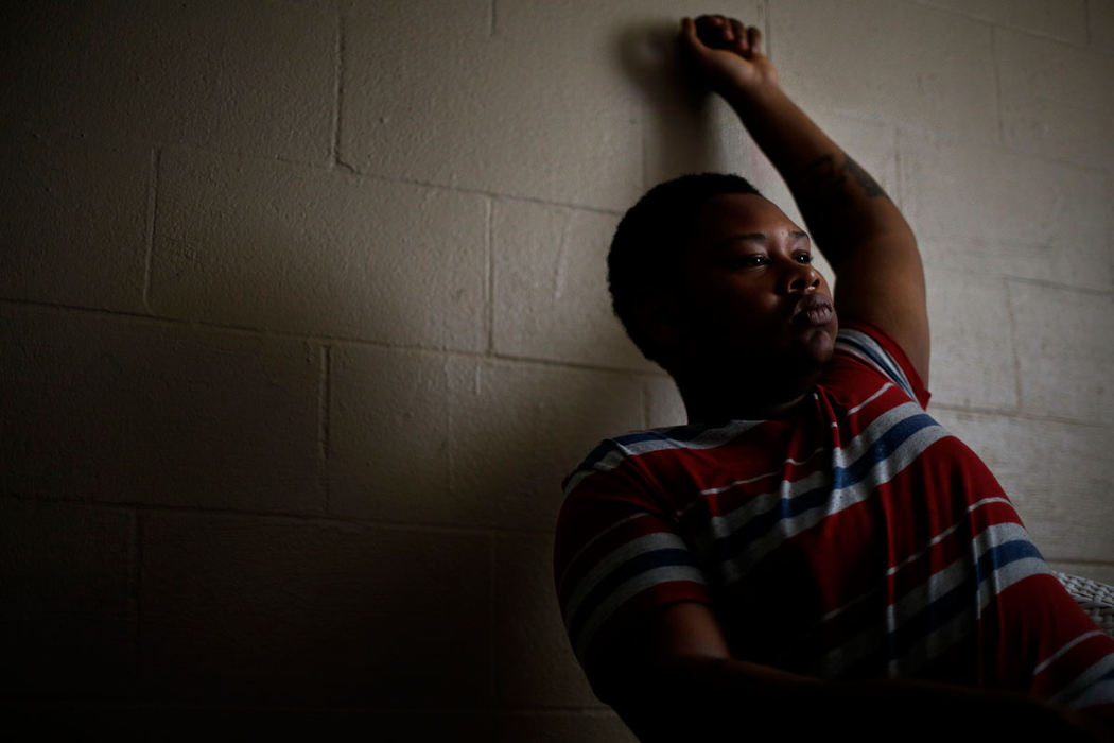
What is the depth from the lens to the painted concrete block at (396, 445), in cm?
152.8
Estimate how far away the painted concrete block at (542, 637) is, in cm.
152.8
